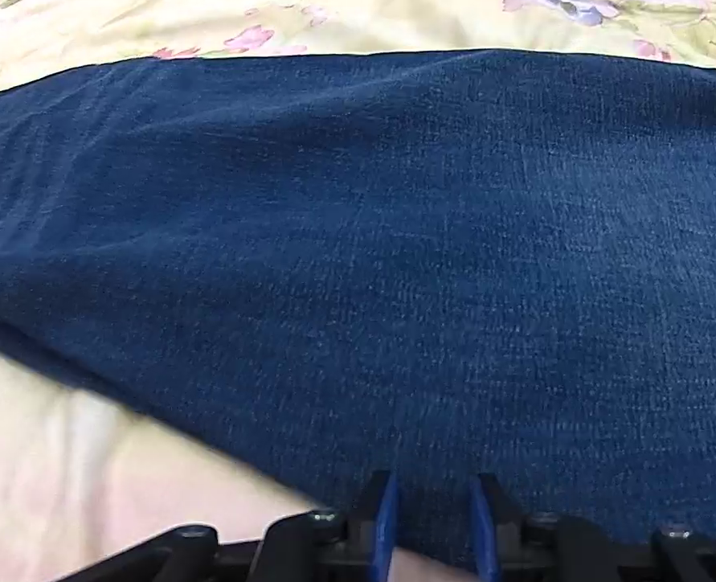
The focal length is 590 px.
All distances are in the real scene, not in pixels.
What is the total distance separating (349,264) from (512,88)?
0.407 ft

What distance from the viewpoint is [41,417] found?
0.183 meters

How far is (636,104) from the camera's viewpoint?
0.242 metres

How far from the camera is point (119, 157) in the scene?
0.244 metres

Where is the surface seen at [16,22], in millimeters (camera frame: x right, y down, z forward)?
(-341, -266, 478)

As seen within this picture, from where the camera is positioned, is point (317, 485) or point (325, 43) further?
point (325, 43)

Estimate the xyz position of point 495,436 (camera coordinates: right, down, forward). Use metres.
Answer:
(0.035, 0.037, 0.149)

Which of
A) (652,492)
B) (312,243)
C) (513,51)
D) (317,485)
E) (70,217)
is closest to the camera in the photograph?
(652,492)

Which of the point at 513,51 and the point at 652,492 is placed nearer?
the point at 652,492

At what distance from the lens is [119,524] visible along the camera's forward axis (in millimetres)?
156

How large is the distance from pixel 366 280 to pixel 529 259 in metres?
0.051

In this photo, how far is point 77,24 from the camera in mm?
434

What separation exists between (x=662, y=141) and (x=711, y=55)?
5.12 inches

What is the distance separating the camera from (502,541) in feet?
0.290

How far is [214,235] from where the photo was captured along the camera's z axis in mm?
213

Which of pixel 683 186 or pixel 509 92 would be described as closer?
pixel 683 186

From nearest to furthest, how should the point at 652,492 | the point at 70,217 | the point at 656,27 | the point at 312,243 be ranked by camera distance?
1. the point at 652,492
2. the point at 312,243
3. the point at 70,217
4. the point at 656,27

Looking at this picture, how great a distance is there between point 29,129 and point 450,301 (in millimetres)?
238

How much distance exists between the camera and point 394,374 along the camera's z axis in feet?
0.542

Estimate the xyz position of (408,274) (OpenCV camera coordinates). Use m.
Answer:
(0.015, -0.005, 0.183)

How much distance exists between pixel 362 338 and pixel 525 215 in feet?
0.243

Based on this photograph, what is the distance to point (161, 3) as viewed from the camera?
16.87 inches

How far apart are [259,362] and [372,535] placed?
3.60 inches
